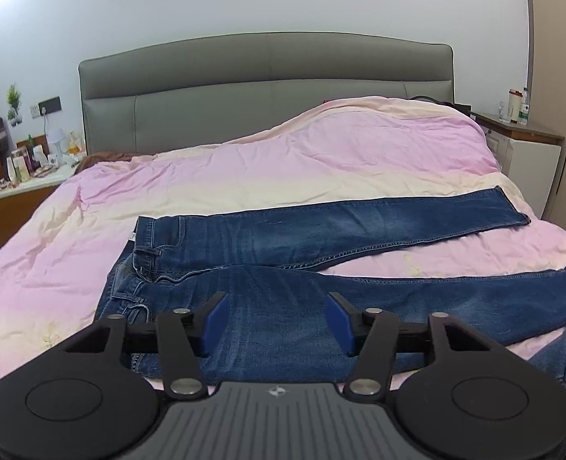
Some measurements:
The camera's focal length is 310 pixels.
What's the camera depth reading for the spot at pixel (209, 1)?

about 44.3 inches

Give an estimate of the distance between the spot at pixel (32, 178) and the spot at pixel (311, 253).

about 60.0 inches

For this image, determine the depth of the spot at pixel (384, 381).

about 2.4 inches

